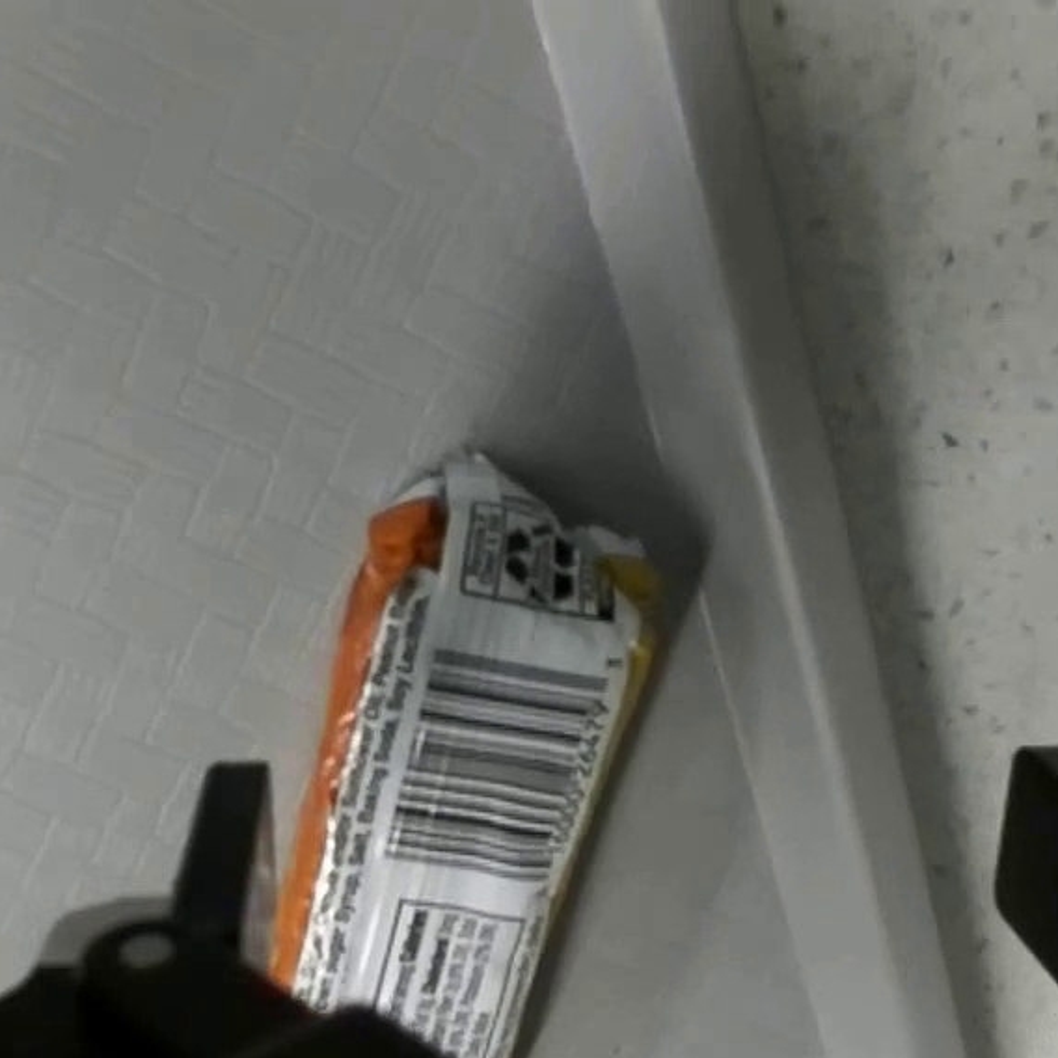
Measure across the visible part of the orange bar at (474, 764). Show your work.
Real span ≈ 4.1 cm
Edge pixels: (325, 712), (599, 808)
Apparent span = √((599 - 325)² + (808 - 712)²) = 290 px
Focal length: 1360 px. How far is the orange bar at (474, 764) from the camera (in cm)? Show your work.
Distance = focal length · real span / apparent span = 1360 · 4.1 / 290 = 19.2 cm
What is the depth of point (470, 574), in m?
0.182
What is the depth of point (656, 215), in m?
0.181
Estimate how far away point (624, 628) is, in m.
0.187
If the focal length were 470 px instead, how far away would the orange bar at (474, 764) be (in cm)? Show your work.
Distance = focal length · real span / apparent span = 470 · 4.1 / 290 = 6.6 cm
